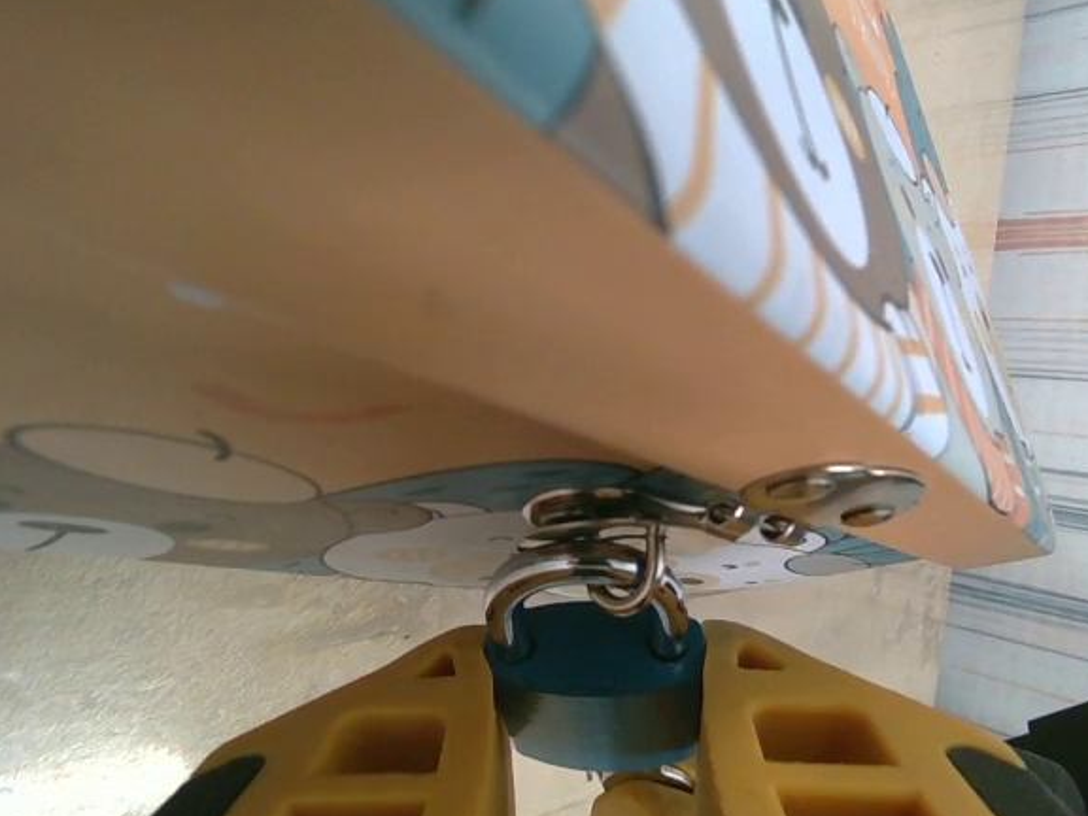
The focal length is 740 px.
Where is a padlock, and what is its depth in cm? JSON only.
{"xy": [595, 690], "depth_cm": 7.6}
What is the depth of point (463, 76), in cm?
2.8
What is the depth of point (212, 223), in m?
0.03
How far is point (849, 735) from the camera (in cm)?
7.0
